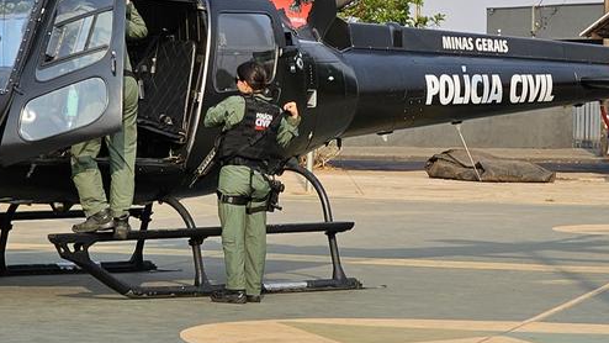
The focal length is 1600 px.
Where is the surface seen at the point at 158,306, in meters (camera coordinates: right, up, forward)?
(-1.15, -1.06, 12.87)

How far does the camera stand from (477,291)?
46.2ft

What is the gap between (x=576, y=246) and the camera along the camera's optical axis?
62.1 feet

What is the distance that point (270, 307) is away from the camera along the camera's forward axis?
12.9m

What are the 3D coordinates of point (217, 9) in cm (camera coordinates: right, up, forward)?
(-73, 138, 1364)

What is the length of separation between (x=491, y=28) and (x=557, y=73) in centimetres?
5253

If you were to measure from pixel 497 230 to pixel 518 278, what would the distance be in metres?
5.96

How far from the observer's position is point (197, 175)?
1381 centimetres

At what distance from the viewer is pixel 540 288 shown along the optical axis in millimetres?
14425

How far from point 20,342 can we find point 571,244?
976 centimetres

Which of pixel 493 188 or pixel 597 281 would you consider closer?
pixel 597 281

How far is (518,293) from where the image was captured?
14.0 meters

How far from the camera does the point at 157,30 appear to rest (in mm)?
14352

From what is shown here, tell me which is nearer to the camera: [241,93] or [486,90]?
[241,93]

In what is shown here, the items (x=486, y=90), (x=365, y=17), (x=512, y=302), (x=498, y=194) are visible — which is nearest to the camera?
(x=512, y=302)

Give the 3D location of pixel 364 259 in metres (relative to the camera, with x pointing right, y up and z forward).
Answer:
(0.63, -0.93, 16.88)

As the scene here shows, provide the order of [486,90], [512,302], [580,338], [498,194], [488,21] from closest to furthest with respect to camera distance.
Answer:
[580,338], [512,302], [486,90], [498,194], [488,21]

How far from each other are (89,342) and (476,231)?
1080cm

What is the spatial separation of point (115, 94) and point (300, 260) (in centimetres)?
469

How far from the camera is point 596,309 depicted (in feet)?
42.4

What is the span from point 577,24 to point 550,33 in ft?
5.59

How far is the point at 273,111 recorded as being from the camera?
1312 cm
